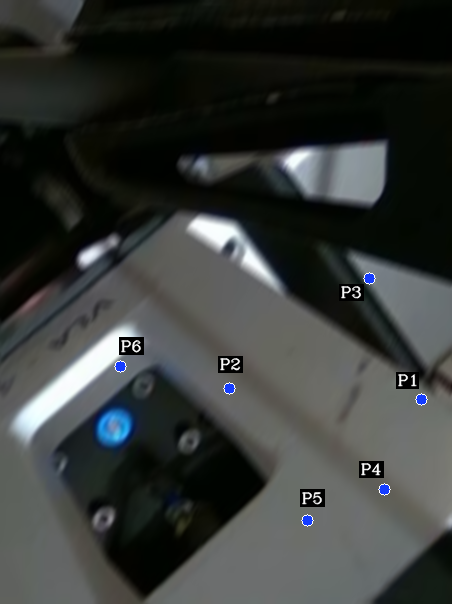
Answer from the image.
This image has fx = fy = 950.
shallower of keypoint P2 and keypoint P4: Keypoint P4.
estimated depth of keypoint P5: 23.9 cm.
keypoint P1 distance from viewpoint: 24.9 cm.
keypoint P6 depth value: 39.8 cm.
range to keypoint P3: 46.6 cm.
